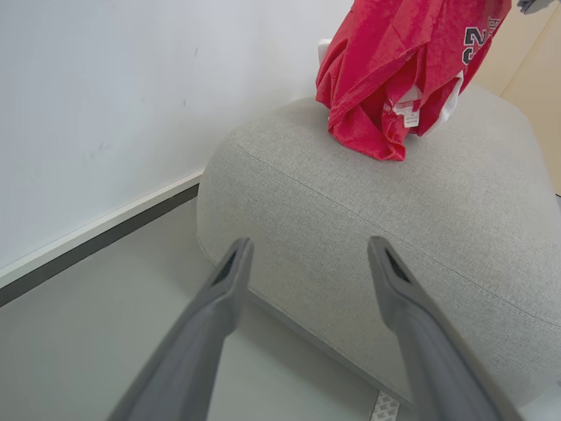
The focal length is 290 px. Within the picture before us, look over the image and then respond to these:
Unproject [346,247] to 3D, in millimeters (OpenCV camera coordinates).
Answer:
(81, 45, 340)

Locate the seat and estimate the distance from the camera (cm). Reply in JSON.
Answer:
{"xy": [397, 234], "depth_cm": 32.5}

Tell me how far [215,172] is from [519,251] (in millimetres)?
407

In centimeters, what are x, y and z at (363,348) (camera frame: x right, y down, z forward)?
(11.8, 19.7, 38.8)

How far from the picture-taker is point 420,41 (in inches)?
11.59

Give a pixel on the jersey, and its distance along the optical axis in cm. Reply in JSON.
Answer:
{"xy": [391, 76], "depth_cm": 33.7}

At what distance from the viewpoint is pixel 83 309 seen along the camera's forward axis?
0.513 meters

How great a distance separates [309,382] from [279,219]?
31.3cm

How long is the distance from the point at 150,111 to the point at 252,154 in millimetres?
280

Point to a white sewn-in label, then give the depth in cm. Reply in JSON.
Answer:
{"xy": [409, 113], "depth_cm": 35.6}

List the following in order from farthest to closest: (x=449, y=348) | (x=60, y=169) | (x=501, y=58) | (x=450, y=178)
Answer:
(x=501, y=58)
(x=60, y=169)
(x=450, y=178)
(x=449, y=348)

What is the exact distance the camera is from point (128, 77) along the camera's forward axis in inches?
19.19

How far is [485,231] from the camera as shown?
326 mm

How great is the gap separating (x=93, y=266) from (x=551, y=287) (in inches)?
29.05

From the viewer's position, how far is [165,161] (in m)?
0.645

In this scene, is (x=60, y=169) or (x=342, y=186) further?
(x=60, y=169)

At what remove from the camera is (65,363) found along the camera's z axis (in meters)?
0.443

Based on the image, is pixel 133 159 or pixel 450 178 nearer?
pixel 450 178

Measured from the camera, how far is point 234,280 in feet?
0.288

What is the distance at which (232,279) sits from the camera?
88 millimetres
